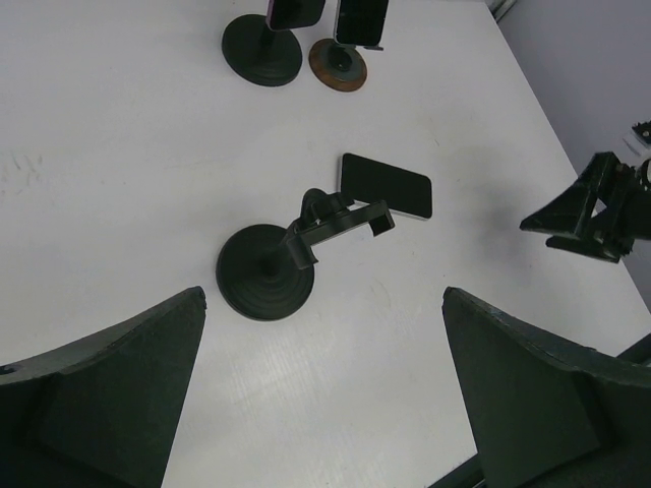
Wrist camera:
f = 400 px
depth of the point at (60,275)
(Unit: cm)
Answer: approximately 38.5 cm
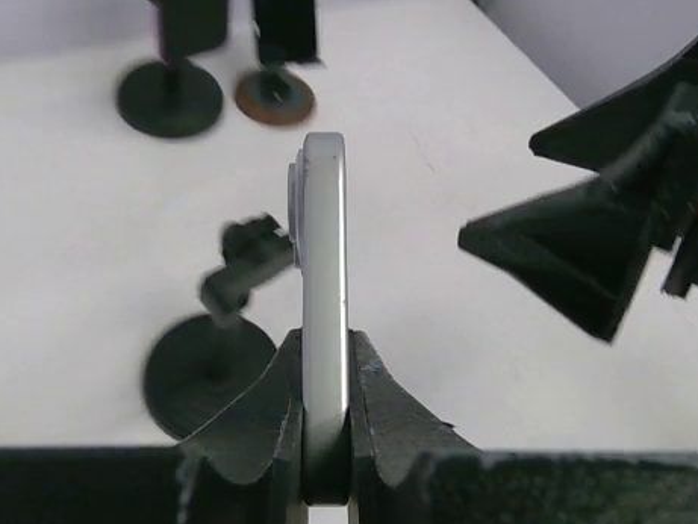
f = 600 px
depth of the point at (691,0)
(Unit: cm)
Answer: approximately 72.7 cm
